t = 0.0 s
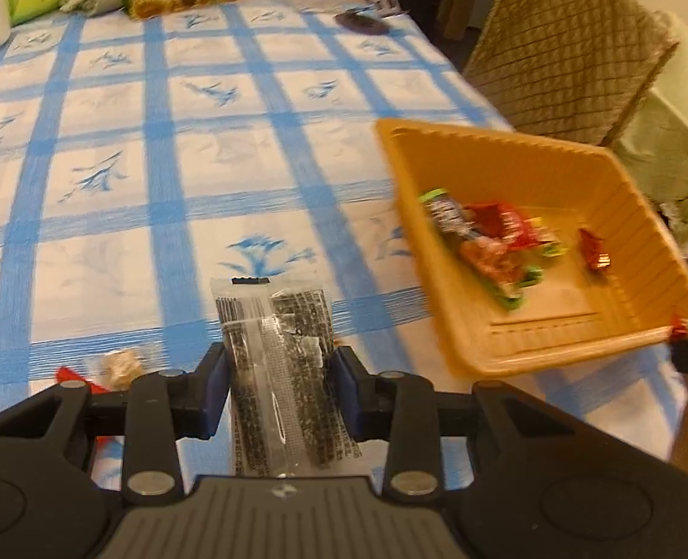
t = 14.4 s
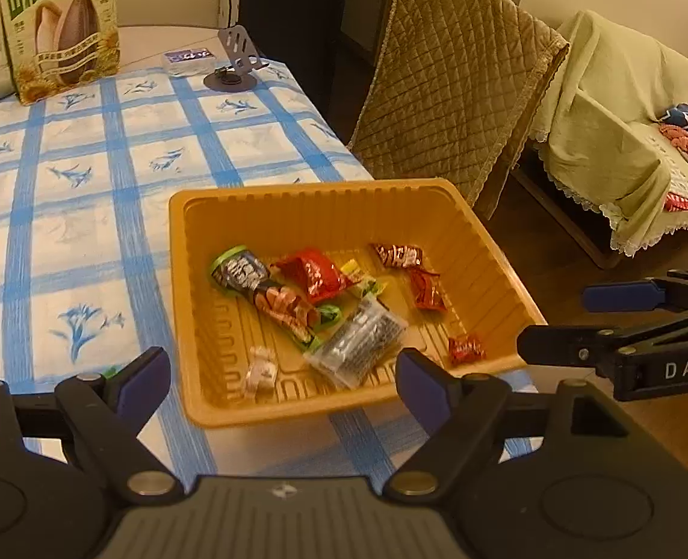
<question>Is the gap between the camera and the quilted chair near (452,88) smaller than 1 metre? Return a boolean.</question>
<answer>true</answer>
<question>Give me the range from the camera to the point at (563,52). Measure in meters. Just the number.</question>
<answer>0.666</answer>
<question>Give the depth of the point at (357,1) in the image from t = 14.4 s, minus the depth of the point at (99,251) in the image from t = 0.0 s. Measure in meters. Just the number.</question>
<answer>2.387</answer>
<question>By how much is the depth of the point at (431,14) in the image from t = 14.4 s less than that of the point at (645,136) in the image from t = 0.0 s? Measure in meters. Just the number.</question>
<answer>0.709</answer>
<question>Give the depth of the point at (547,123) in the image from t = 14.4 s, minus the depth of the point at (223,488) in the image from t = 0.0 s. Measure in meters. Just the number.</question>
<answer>1.671</answer>
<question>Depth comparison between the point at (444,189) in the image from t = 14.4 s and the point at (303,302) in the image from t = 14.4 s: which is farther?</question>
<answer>point at (444,189) in the image from t = 14.4 s</answer>
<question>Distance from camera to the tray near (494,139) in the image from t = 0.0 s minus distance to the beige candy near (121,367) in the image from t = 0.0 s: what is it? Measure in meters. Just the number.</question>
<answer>0.128</answer>
